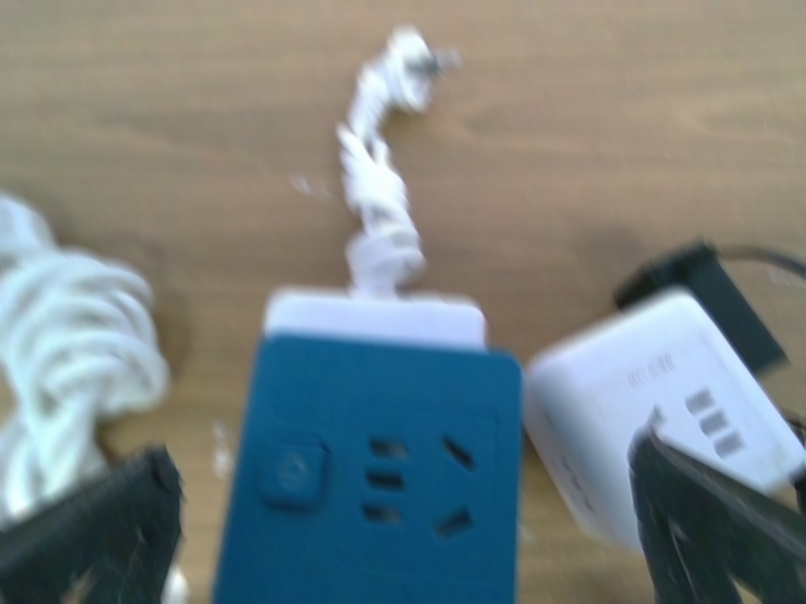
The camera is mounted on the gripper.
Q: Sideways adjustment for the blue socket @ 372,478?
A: 0.007 m left
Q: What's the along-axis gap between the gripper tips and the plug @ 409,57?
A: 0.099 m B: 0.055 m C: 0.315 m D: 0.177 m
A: D
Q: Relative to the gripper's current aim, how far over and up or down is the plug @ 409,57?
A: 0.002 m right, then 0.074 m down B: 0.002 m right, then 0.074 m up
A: B
